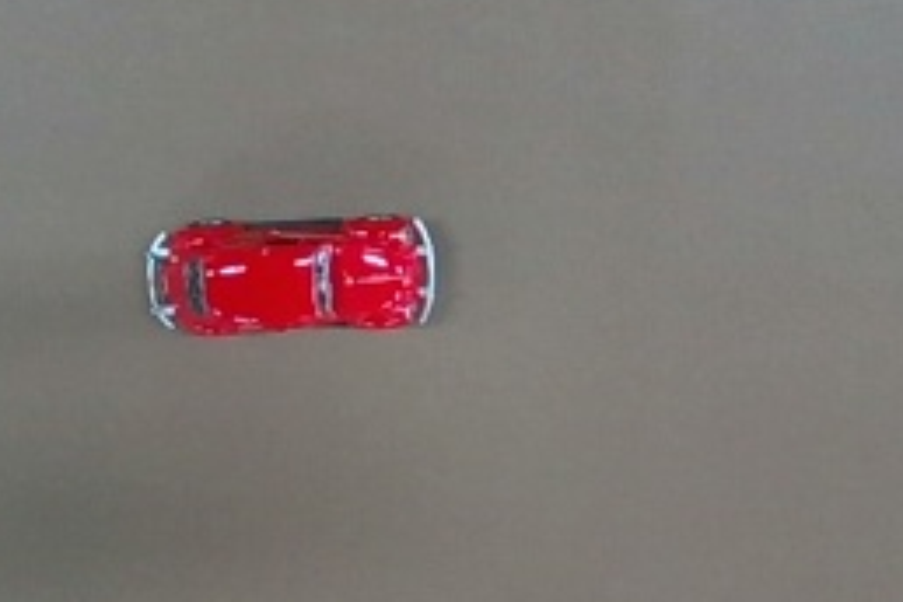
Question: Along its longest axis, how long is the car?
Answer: Best guess, 12 centimetres.

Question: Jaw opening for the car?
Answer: I'd put it at 4 centimetres.

